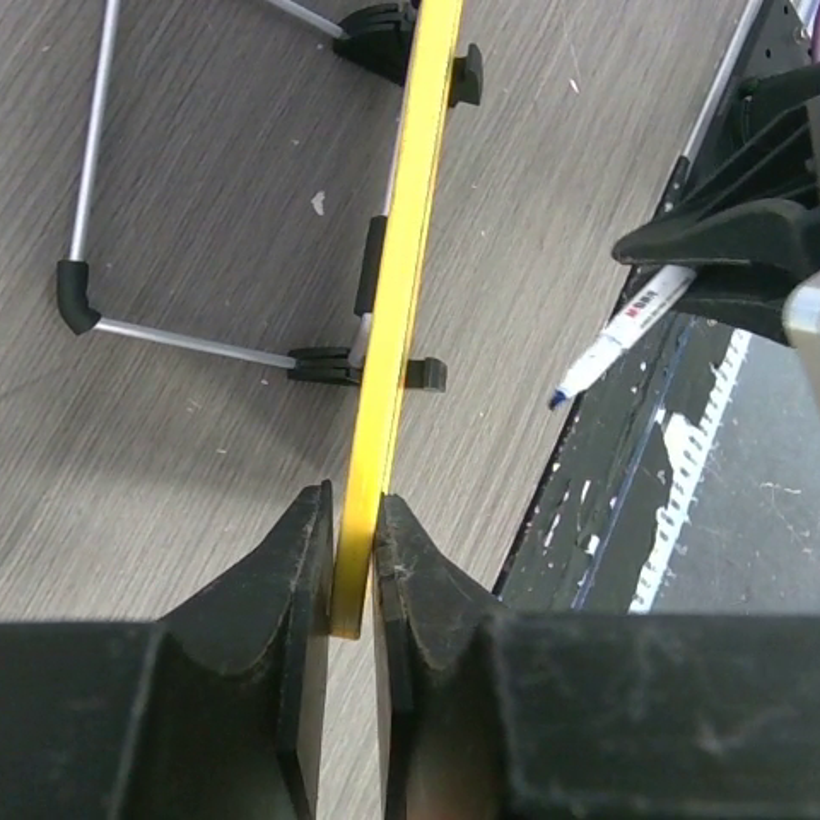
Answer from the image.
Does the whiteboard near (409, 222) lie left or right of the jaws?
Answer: Right.
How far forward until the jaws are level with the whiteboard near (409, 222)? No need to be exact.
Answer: 2 centimeters.
